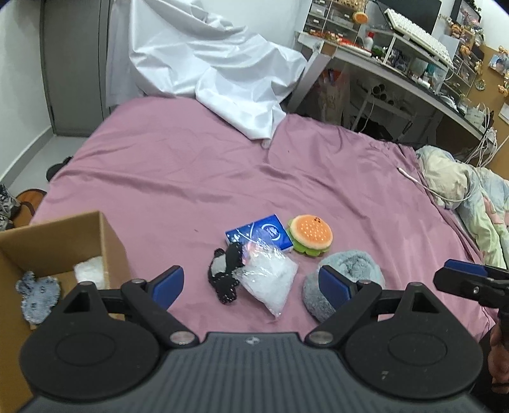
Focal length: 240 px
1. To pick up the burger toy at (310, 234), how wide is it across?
About 6.2 cm
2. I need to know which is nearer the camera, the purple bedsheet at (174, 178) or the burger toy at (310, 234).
The burger toy
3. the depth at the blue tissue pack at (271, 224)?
About 31.2 cm
